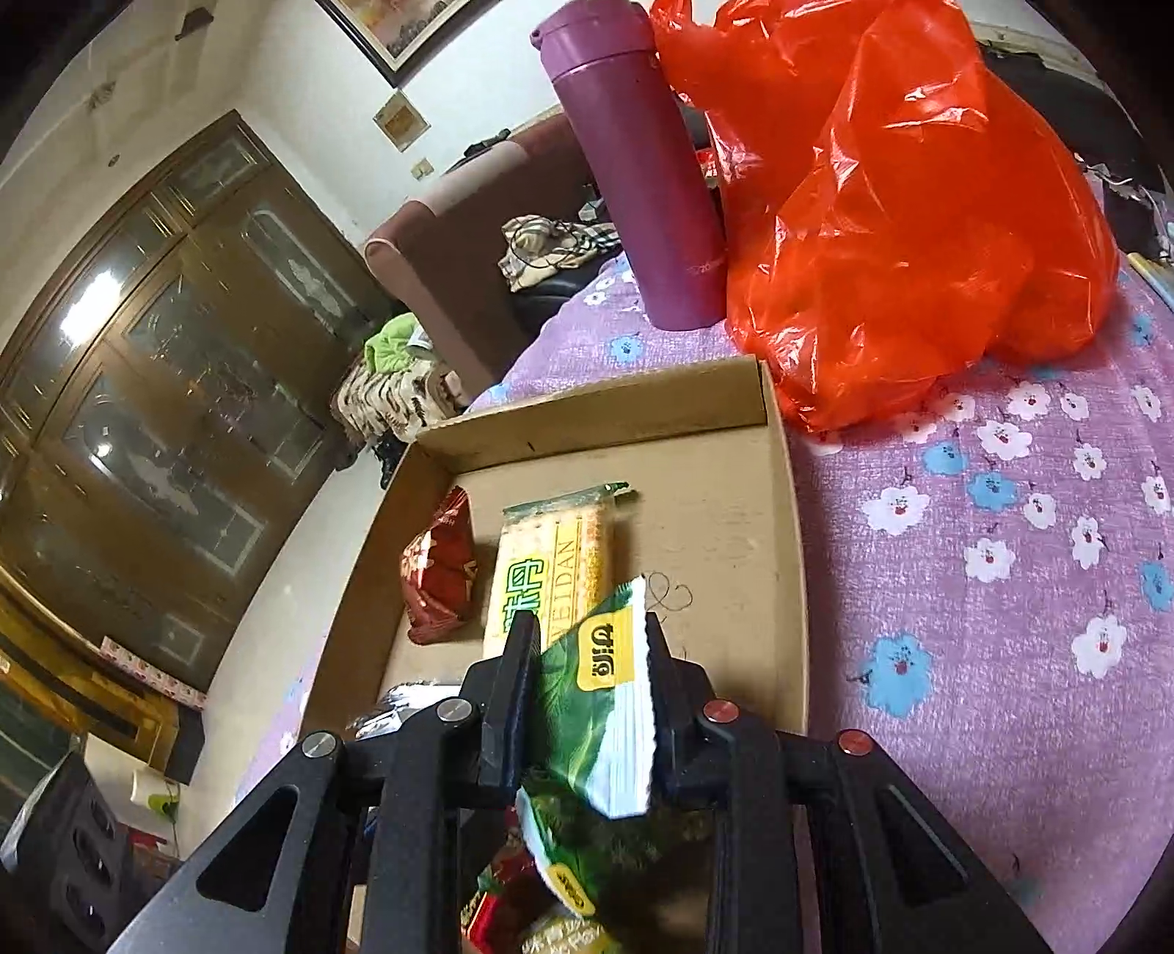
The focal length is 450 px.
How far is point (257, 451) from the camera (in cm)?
236.0
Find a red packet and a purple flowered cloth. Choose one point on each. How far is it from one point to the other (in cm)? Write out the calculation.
Red packet: at (438, 568), depth ≈ 19.7 cm
Purple flowered cloth: at (963, 534), depth ≈ 12.1 cm
Difference across the image ≈ 20.6 cm
Depth difference = 19.7 - 12.1 = 7.6 cm
Distance = sqrt(difference across the image^2 + depth difference^2) = sqrt(20.6^2 + 7.6^2) = 22.0 cm
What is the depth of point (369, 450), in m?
2.56
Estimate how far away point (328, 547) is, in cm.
213.7
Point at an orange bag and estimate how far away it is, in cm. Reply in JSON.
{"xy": [910, 227], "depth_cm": 10.8}
